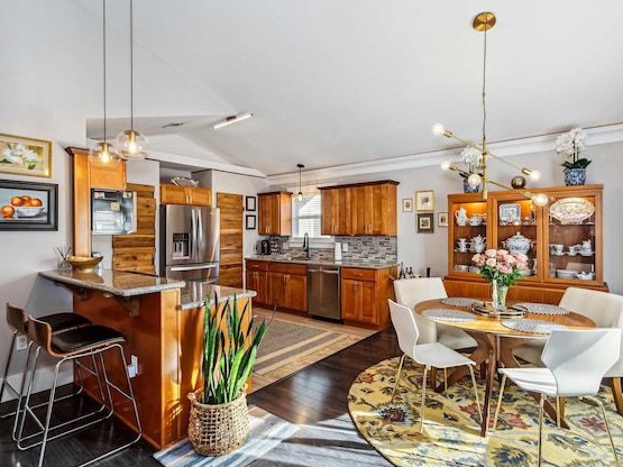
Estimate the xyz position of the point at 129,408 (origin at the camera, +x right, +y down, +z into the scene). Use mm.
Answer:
(-1272, 1222, 2491)

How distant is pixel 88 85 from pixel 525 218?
4.75 metres

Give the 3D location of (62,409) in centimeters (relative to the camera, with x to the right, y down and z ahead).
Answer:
(-191, 135, 274)

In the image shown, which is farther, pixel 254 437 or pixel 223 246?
pixel 223 246

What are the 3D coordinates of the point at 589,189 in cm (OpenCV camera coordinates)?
(277, -44, 343)

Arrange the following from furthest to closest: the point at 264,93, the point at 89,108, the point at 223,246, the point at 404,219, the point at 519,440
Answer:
the point at 223,246
the point at 404,219
the point at 264,93
the point at 89,108
the point at 519,440

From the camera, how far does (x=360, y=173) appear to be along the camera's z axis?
5585 mm

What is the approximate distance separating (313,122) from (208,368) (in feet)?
11.0

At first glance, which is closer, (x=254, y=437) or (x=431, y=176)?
(x=254, y=437)

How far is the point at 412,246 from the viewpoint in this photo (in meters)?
5.03

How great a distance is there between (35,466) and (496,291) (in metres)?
3.28

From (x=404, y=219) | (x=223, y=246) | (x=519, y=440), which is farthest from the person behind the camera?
(x=223, y=246)

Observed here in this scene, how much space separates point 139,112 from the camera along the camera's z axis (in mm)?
3738

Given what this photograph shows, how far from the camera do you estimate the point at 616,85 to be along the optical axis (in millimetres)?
3019

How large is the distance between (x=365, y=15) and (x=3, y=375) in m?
4.13

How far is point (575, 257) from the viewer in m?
3.68

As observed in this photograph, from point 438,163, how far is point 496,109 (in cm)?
119

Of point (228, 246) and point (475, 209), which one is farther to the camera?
point (228, 246)

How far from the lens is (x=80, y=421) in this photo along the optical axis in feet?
8.38

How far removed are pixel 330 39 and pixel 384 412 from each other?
3.14 metres

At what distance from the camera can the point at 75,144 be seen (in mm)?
3289

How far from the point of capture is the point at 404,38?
9.70ft

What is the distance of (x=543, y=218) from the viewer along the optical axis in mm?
3716
